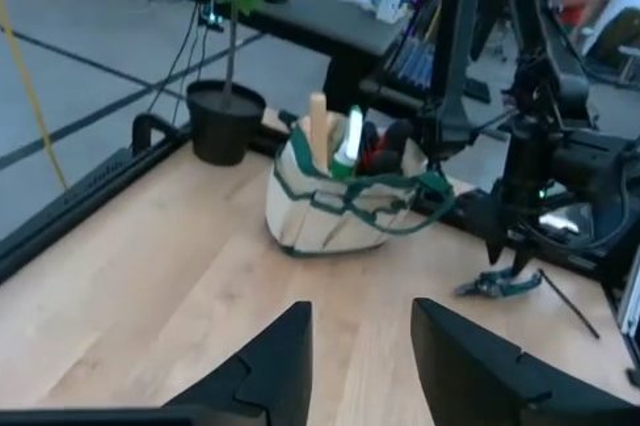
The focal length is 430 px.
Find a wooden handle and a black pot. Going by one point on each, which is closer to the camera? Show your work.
Wooden handle: pixel (318, 97), depth ≈ 43.1 cm
Black pot: pixel (224, 129), depth ≈ 61.1 cm
Comparison: 43.1 < 61.1
Answer: wooden handle
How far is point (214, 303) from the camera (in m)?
0.458
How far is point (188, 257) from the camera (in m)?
0.498
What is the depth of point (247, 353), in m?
0.075
